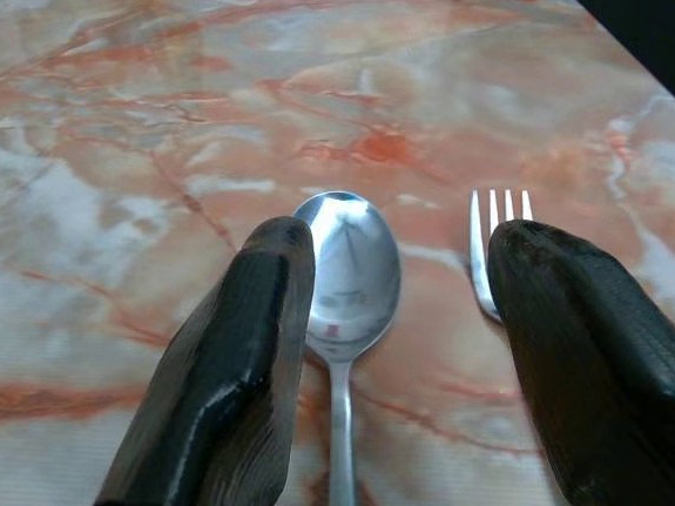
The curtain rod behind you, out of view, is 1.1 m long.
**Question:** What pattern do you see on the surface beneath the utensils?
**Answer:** Marble-like, with reddish veins

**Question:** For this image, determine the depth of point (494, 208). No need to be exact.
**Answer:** 0.19 m.

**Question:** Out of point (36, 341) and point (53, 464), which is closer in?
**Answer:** Point (53, 464) is nearer the lens.

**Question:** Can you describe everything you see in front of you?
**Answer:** A shiny metal spoon and a metal fork lie on a surface with a pinkish-orange, grey and white marbled pattern. My two dark gripper fingers reach in from the bottom, one just left of the spoon and the other covering part of the fork. A black area fills the top right corner.

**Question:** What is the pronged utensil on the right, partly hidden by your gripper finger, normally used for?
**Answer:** Spearing and eating food

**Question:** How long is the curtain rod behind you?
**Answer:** The curtain rod is 1.1 m long.

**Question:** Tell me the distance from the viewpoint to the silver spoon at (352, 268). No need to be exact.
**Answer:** It's about 0.16 m away.

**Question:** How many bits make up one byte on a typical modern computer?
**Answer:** Eight bits

